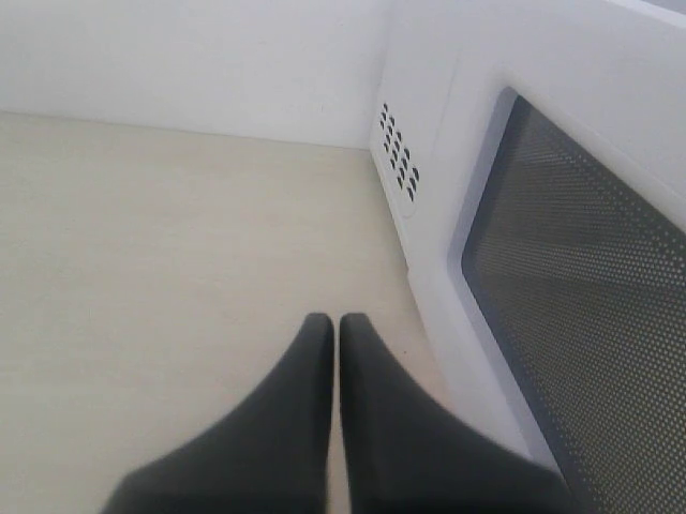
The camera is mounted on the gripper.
Prompt: Which is farther from the spot the photo was taken from, the spot at pixel (259,435) or the spot at pixel (360,57)?
[1] the spot at pixel (360,57) [2] the spot at pixel (259,435)
Response: [1]

Prompt: Depth to the spot at pixel (70,362), please.
[1] 34.0 cm [2] 22.2 cm
Response: [1]

Prompt: what is distance between the spot at pixel (138,81) and the spot at pixel (70,362)
[1] 19.2 cm [2] 9.6 cm [3] 4.8 cm [4] 38.2 cm
Response: [4]

Prompt: Is the camera closer to the spot at pixel (598,240) than to the spot at pixel (138,81)?
[1] Yes [2] No
Response: [1]

Prompt: Is the spot at pixel (151,106) nearer the camera than the spot at pixel (455,59), or is it the reverse?
[1] the spot at pixel (151,106) [2] the spot at pixel (455,59)
Response: [2]

